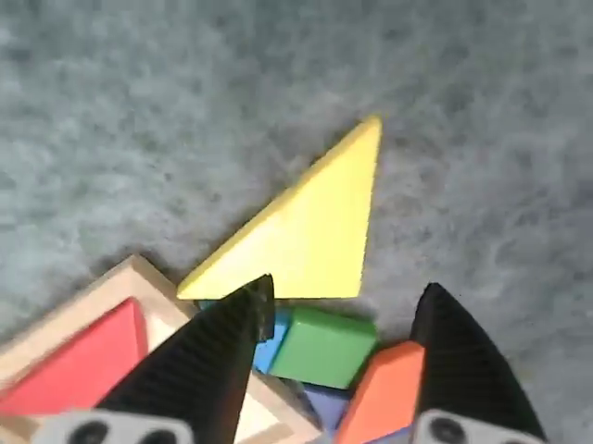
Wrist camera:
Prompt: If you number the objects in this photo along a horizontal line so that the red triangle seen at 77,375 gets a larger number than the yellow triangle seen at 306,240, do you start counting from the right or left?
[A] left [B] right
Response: B

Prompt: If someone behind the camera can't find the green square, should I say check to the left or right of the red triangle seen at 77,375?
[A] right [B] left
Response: A

